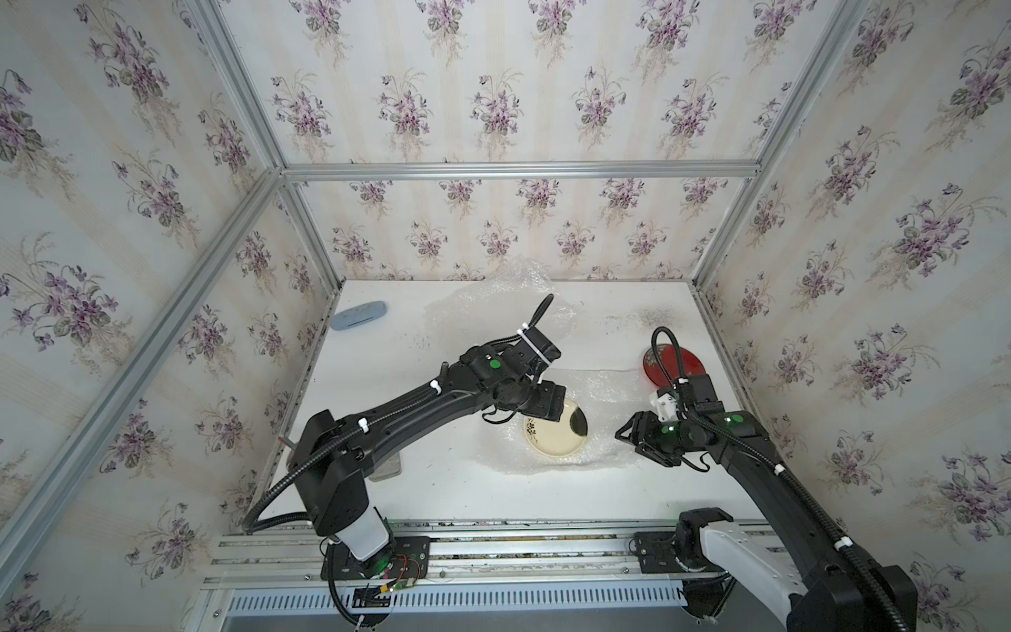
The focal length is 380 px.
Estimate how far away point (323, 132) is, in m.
0.901
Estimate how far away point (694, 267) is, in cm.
124.4
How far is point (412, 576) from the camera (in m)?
0.717
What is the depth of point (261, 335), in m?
0.909
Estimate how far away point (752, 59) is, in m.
0.810
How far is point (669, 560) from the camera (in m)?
0.738
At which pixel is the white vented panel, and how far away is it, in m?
(628, 597), 0.710 m
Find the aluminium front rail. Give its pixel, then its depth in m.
(466, 553), 0.760 m
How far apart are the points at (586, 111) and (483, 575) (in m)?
1.011
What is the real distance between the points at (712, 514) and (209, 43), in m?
1.263
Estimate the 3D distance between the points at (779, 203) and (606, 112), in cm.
47.9
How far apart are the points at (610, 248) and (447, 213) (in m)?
0.501
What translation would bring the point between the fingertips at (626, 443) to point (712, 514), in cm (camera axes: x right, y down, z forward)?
10.6, 7.9, -13.9
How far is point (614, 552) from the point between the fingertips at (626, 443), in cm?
20.9
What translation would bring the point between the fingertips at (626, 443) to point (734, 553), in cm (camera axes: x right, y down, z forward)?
8.9, 8.9, -23.5
